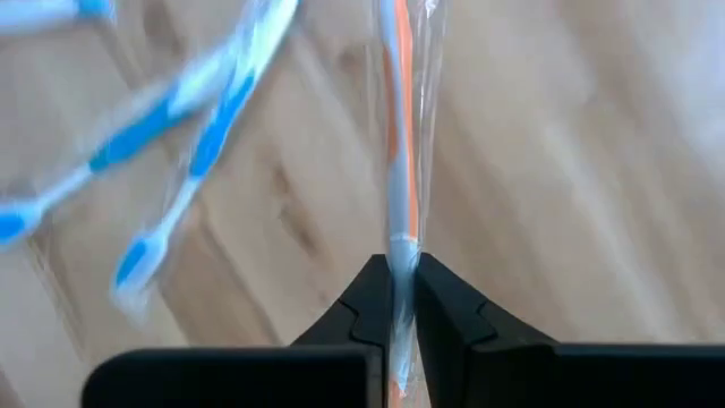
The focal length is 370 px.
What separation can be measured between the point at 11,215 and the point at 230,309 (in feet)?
0.388

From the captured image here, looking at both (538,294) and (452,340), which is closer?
(452,340)

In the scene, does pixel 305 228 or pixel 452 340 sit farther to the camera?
pixel 305 228

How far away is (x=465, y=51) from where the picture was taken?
0.202 metres

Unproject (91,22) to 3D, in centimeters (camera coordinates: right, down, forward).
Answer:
(-14.9, -9.7, 19.4)

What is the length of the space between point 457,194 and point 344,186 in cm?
6.0

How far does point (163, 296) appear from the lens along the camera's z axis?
0.189 metres

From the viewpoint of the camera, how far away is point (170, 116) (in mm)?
190

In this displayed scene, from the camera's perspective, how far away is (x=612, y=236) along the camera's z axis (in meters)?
0.200

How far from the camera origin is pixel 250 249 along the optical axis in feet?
0.630

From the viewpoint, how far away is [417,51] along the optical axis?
0.200 m

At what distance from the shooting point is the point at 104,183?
0.190 metres

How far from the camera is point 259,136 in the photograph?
19.5 centimetres

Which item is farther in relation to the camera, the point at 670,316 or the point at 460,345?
the point at 670,316

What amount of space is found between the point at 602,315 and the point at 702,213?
0.081 meters

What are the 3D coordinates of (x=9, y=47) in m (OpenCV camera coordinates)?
(-0.189, -0.082, 0.192)
